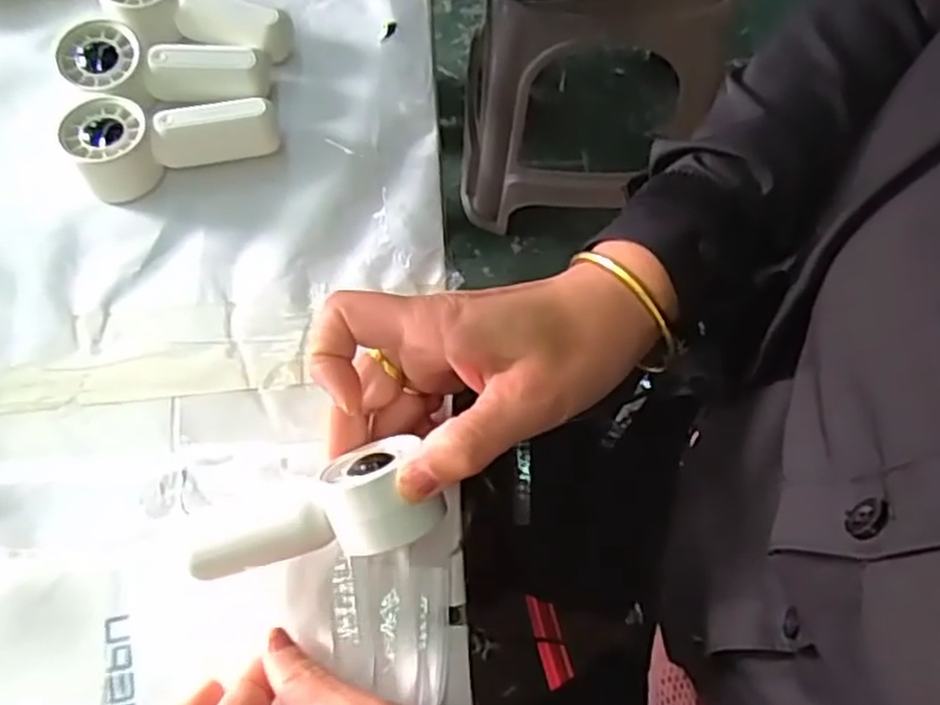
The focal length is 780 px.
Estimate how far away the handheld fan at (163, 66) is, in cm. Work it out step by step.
Edges: (56, 48), (270, 92)
Actual size ≈ 12.2 cm
Size in the image = √((270 − 56)² + (92 − 48)²) = 218 px
Depth = focal length × actual size / size in the image = 780 × 12.2 / 218 = 43.7 cm
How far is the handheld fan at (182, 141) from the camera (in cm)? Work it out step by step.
Edges: (57, 141), (281, 141)
Actual size ≈ 12.1 cm
Size in the image = 281 − 57 = 224 px
Depth = focal length × actual size / size in the image = 780 × 12.1 / 224 = 42.1 cm
